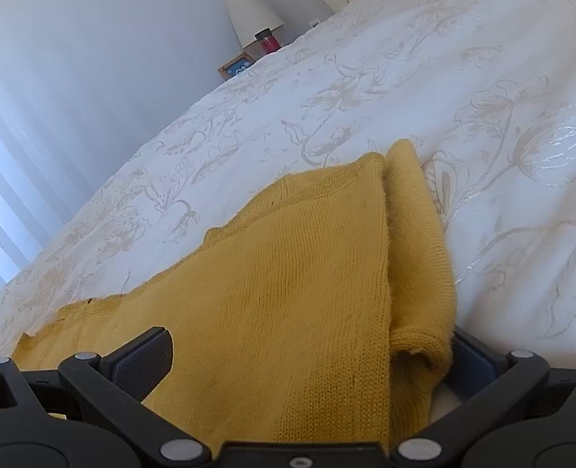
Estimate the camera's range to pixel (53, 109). 124.9 cm
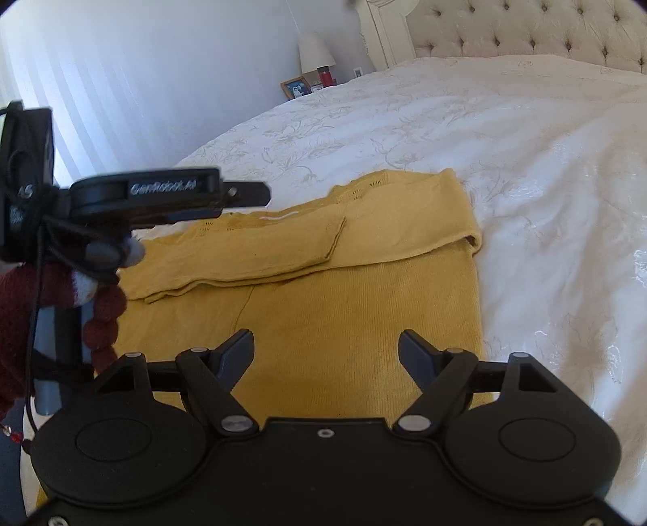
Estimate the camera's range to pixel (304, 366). 18.2 cm
